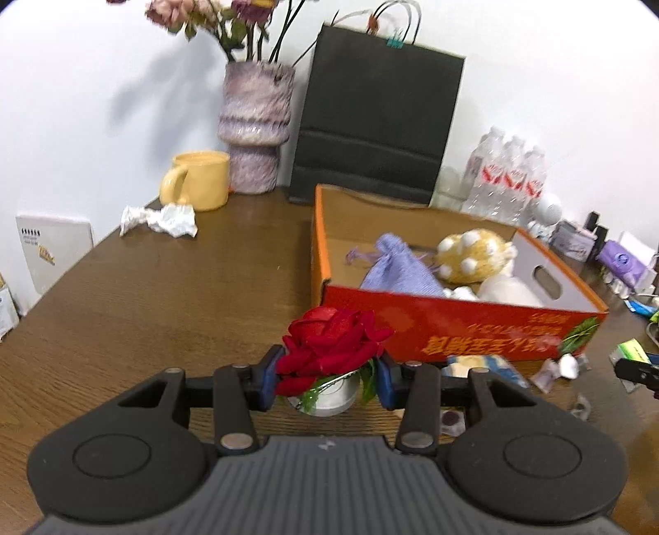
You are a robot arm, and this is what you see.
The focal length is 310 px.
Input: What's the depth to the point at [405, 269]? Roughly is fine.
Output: Its depth is about 0.31 meters.
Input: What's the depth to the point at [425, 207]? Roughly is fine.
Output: Its depth is about 0.41 meters.
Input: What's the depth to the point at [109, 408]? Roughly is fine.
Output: Its depth is about 0.06 meters.
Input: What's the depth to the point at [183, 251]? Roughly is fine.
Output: Its depth is about 0.33 meters.
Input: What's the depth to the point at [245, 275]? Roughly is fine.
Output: Its depth is about 0.32 meters.
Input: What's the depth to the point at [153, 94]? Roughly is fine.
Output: Its depth is about 0.52 meters.
